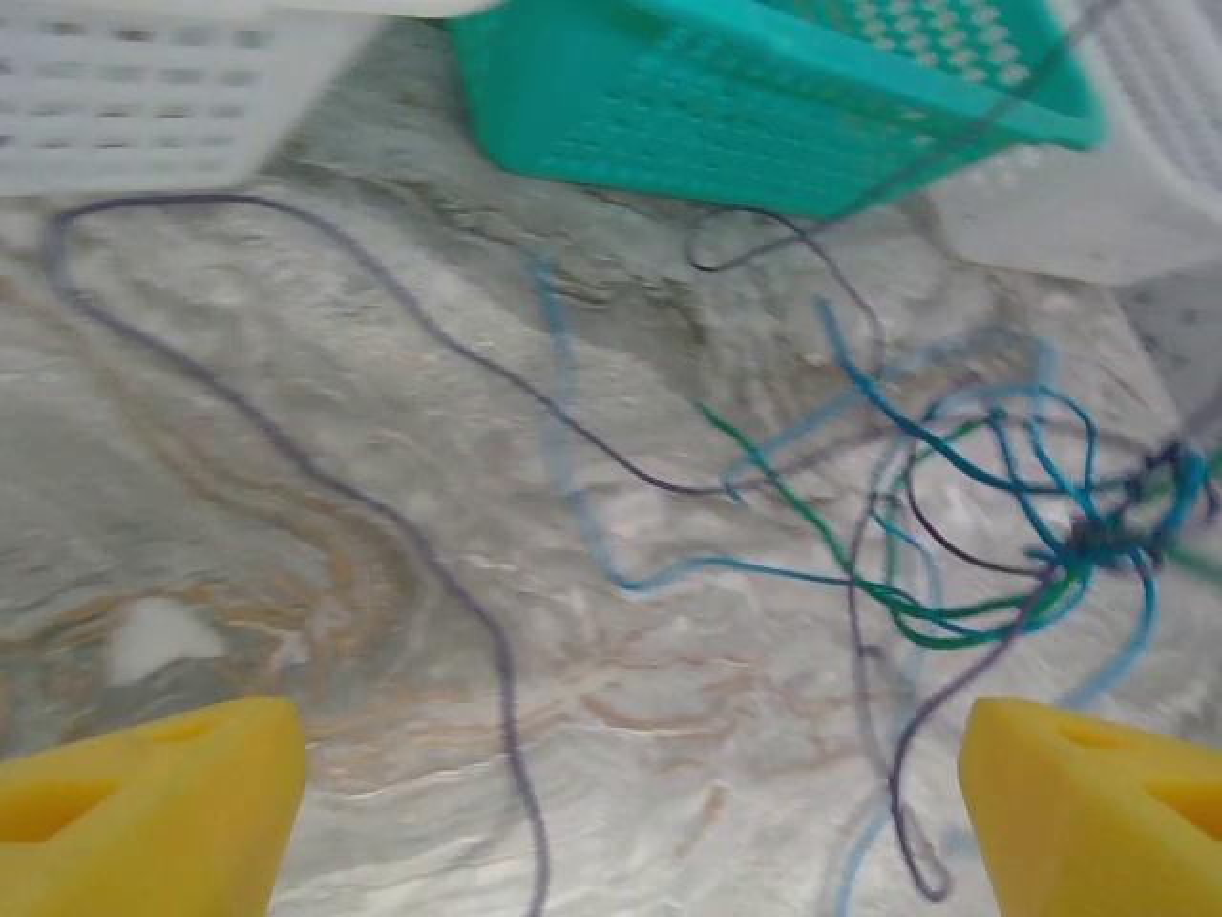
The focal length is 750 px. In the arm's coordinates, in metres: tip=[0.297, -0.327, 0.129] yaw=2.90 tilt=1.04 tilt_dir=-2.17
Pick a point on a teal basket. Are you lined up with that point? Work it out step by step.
Teal basket: at (787, 106)
Going straight down, the gripper lands at: (392, 796)
Gap right in the picture ≈ 0.069 m
Gap up in the picture ≈ 0.193 m
Picture right, in the arm's axes = (cos(yaw), sin(yaw)) = (cos(2.90), sin(2.90)) = (-0.971, 0.239)
Picture up, in the arm's axes = (-sin(yaw), cos(yaw)) = (-0.239, -0.971)
Move = gap right × picture right + gap up × picture up = 0.069 × (-0.971, 0.239) + 0.193 × (-0.239, -0.971) = (-0.113, -0.171) m
Goal = tip + move = (0.297, -0.327) + (-0.113, -0.171) = (0.184, -0.498) m
Distance to move = √((-0.113)² + (-0.171)²) = 0.205 m
Lined up (within 0.02 m)? 0.205 ≥ 0.02, so no
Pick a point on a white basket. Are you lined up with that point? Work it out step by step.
White basket: at (1127, 211)
Going straight down, the gripper lands at: (392, 796)
Gap right in the picture ≈ 0.257 m
Gap up in the picture ≈ 0.237 m
Picture right, in the arm's axes = (cos(yaw), sin(yaw)) = (cos(2.90), sin(2.90)) = (-0.971, 0.239)
Picture up, in the arm's axes = (-sin(yaw), cos(yaw)) = (-0.239, -0.971)
Move = gap right × picture right + gap up × picture up = 0.257 × (-0.971, 0.239) + 0.237 × (-0.239, -0.971) = (-0.306, -0.169) m
Goal = tip + move = (0.297, -0.327) + (-0.306, -0.169) = (-0.009, -0.496) m
Distance to move = √((-0.306)² + (-0.169)²) = 0.350 m
Lined up (within 0.02 m)? 0.350 ≥ 0.02, so no
